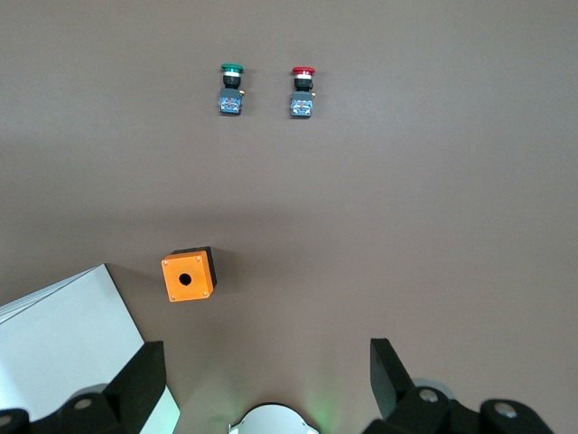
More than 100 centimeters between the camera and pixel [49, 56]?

no

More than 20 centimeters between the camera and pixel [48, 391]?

yes

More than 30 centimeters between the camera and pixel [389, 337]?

yes

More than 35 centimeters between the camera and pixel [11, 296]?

yes

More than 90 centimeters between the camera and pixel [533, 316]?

no

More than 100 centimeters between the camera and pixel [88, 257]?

no

